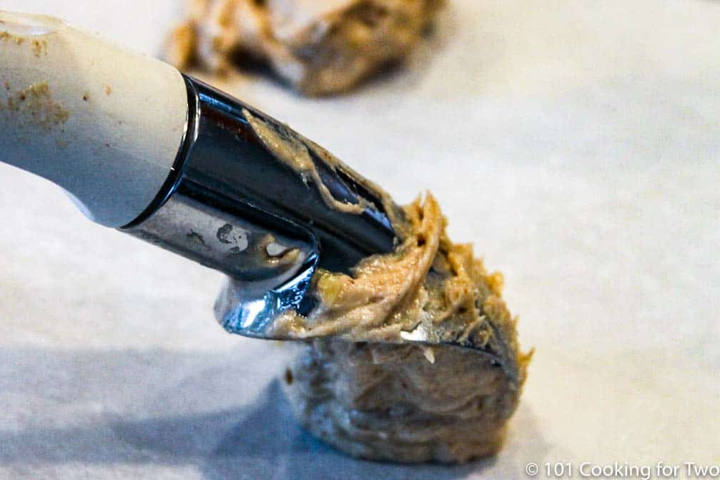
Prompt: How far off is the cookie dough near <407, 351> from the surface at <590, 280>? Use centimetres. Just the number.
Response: 8.1

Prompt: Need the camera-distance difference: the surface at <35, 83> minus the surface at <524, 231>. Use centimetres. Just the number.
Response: -11.5

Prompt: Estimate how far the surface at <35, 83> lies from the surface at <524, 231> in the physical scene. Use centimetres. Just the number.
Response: 15.0

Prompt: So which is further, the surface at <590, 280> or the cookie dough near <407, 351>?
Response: surface at <590, 280>

